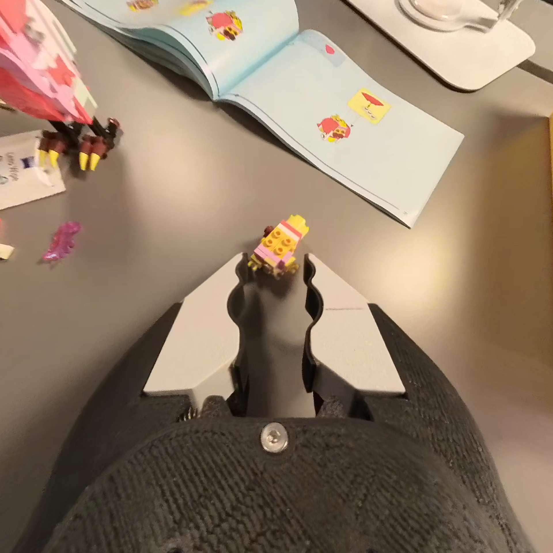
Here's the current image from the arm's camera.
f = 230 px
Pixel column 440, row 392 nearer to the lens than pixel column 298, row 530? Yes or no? no
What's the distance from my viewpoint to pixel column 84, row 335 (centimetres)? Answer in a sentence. The camera is separated from pixel column 84, row 335 by 13.1 cm.
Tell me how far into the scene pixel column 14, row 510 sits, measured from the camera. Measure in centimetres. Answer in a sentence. The z-distance from the camera to pixel column 14, row 510 is 10.6 cm.
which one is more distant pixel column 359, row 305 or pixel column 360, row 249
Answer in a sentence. Out of pixel column 359, row 305 and pixel column 360, row 249, the one further from the camera is pixel column 360, row 249.
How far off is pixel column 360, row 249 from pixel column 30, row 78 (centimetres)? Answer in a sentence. The estimated distance from pixel column 360, row 249 to pixel column 30, row 78 is 19.8 cm.
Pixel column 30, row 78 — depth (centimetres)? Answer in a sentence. Looking through the camera, pixel column 30, row 78 is about 10.7 cm away.
